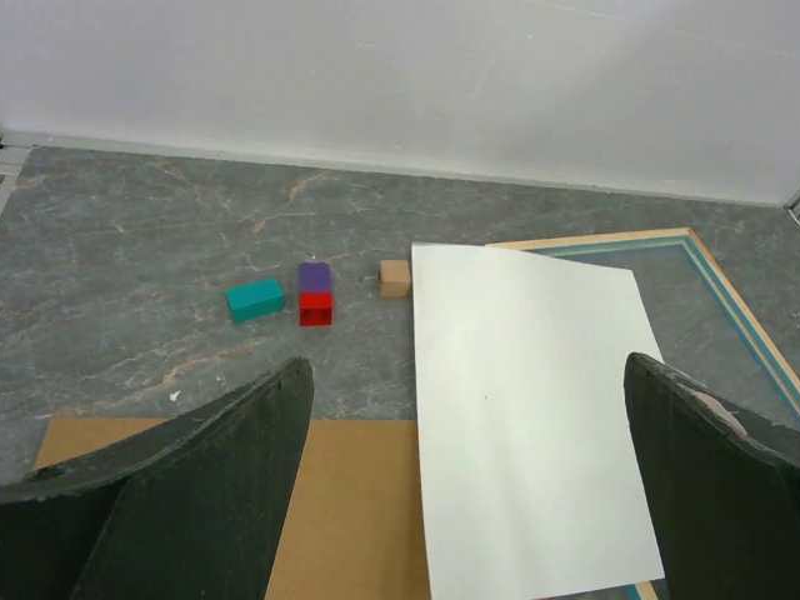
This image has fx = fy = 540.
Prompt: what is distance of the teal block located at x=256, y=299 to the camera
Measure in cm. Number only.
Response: 52.9

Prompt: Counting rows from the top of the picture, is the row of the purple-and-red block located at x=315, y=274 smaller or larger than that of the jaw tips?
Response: Smaller.

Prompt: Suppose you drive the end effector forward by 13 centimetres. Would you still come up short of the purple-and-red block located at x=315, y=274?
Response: Yes.

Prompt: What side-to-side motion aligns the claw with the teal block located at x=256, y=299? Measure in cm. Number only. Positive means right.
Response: -20.9

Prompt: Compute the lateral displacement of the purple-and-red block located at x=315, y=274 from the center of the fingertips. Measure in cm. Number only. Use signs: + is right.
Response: -15.9

